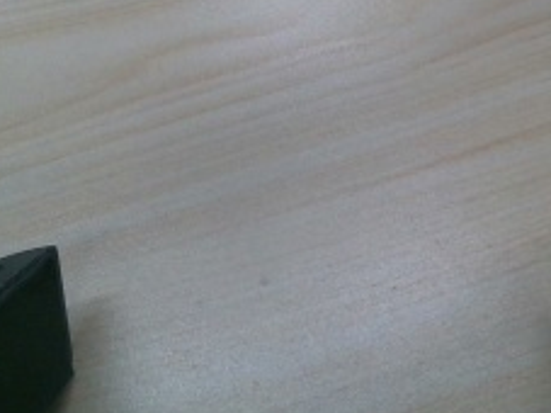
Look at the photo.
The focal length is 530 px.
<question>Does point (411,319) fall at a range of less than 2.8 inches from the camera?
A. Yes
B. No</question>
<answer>B.</answer>
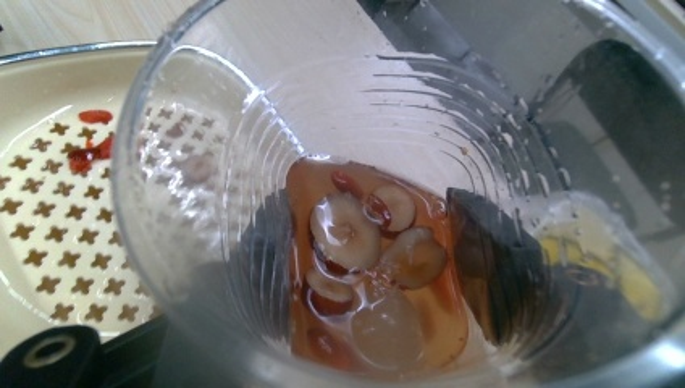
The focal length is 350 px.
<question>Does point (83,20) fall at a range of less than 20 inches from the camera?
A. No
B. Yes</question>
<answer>B.</answer>
